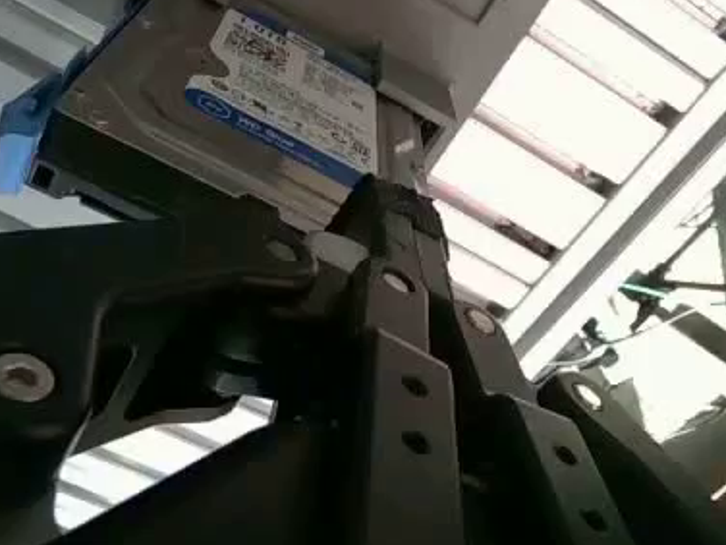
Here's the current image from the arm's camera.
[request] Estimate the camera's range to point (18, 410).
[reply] 2.7 in
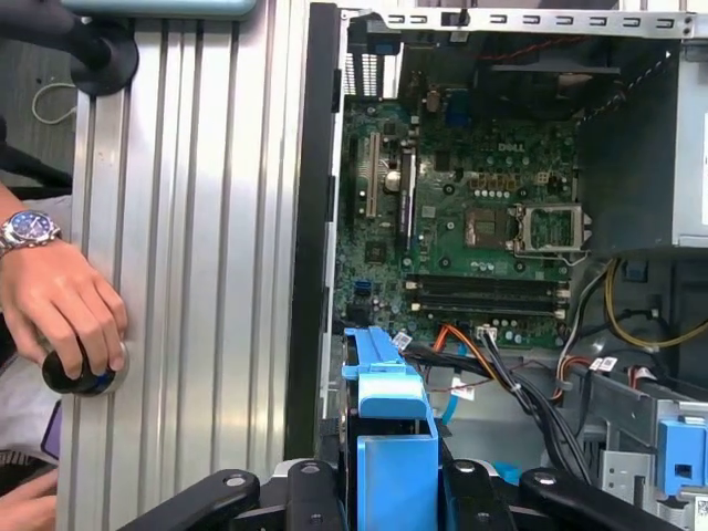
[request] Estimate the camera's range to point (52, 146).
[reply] 53.9 in
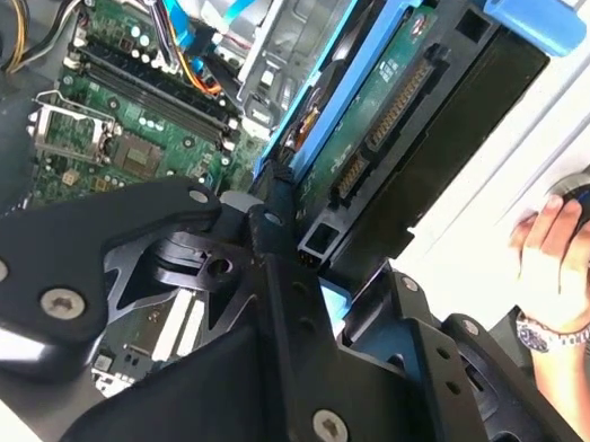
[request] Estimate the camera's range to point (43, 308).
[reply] 2.5 in
